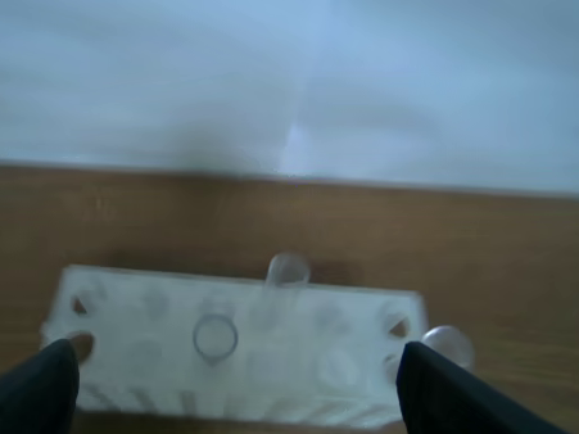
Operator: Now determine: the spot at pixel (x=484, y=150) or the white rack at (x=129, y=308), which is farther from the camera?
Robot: The spot at pixel (x=484, y=150).
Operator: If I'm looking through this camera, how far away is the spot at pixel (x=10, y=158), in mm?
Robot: 328 mm.
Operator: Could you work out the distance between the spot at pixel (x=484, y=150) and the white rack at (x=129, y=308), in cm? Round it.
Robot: 31 cm.
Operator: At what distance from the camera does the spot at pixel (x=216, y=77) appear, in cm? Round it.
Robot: 28 cm.
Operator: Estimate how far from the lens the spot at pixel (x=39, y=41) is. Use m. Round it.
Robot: 0.24 m.
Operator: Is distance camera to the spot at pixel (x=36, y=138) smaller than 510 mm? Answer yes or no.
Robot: Yes.
